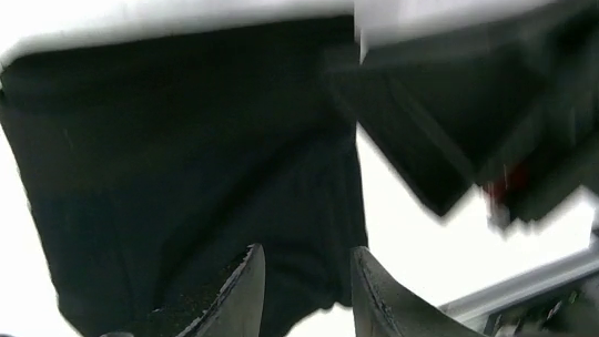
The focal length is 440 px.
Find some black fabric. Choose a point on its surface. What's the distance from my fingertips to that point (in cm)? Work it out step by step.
Where the fingertips would meet: at (309, 253), depth: about 14.9 cm
Black fabric: at (172, 153), depth: about 20.8 cm
Forward = object depth - fingertip depth = 20.8 - 14.9 = 5.9 cm
Right of the fingertips: about -6.7 cm
Down from the fingertips: about -4.1 cm
Total distance = sqrt(forward^2 + right^2 + down^2) = sqrt(5.9^2 + (-6.7)^2 + (-4.1)^2) = 9.8 cm
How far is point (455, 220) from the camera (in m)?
0.335
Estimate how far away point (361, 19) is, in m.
0.213
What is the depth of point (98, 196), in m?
0.207
